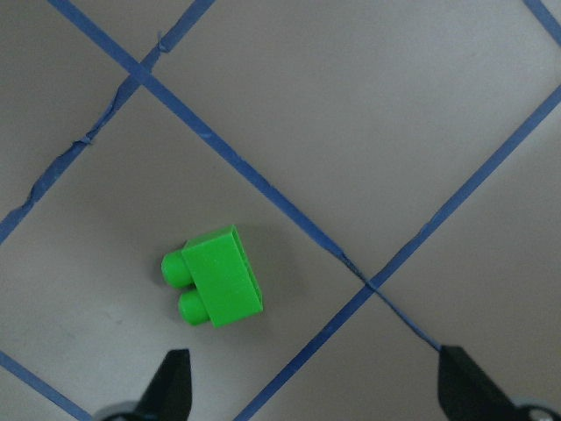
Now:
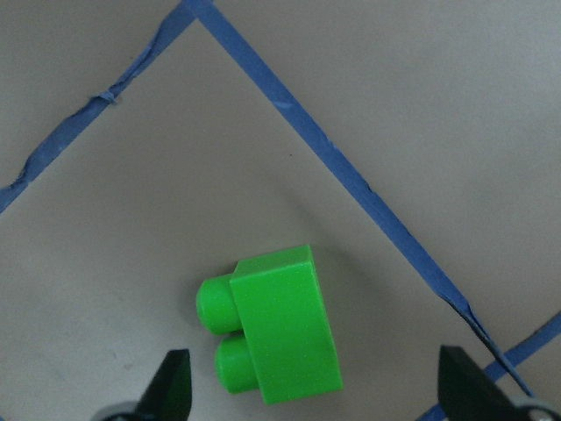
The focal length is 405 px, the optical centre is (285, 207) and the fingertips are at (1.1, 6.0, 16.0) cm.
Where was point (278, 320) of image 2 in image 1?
[216, 273]
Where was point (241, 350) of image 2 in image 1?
[195, 297]
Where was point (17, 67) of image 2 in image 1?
[19, 125]
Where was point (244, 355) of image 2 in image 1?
[197, 300]
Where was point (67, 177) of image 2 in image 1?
[62, 197]
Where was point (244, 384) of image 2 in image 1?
[200, 318]
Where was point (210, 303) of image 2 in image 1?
[171, 269]
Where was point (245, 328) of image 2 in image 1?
[196, 281]
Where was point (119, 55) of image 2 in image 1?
[91, 112]
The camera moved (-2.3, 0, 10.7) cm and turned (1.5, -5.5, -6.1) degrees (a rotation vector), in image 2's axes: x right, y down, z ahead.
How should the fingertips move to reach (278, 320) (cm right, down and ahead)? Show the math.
Match in image 1: (216, 273)
Lens distortion: small
Without the rotation = (216, 273) rotated by (-1.5, 5.5, 6.1) degrees = (248, 277)
Parallax in y = 277 - 320 = -43 px
Pixels from centre = 277 - 207 = 70 px
Depth = (focal length × move down - pixels from centre × move ahead) / parallax = (405 × 0 - 70 × 10.7) / (-43) = (0 - 749) / (-43) = -749 / (-43) = 17.4 cm
Right of the camera = (x - centre x) × depth / focal length = (278 - 285) × 17.4 / 405 = -0.3 cm
Down from the camera = (y - centre y) × depth / focal length = (320 - 207) × 17.4 / 405 = 4.9 cm
From the fingertips = (right, down, depth) - fingertips = (-0.3, 4.9, 17.4) - (1.1, 6.0, 16.0) = (-1.4, -1.1, 1.4) cm
Between the fingers? no
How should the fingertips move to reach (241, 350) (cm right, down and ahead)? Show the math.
Match in image 1: (195, 297)
Lens distortion: small
Without the rotation = (195, 297) rotated by (-1.5, 5.5, 6.1) degrees = (225, 299)
Parallax in y = 299 - 350 = -51 px
Pixels from centre = 299 - 207 = 92 px
Depth = (focal length × move down - pixels from centre × move ahead) / parallax = (405 × 0 - 92 × 10.7) / (-51) = (0 - 984.4) / (-51) = -984.4 / (-51) = 19.3 cm
Right of the camera = (x - centre x) × depth / focal length = (241 - 285) × 19.3 / 405 = -2.1 cm
Down from the camera = (y - centre y) × depth / focal length = (350 - 207) × 19.3 / 405 = 6.8 cm
From the fingertips = (right, down, depth) - fingertips = (-2.1, 6.8, 19.3) - (1.1, 6.0, 16.0) = (-3.2, 0.8, 3.3) cm
Between the fingers? no
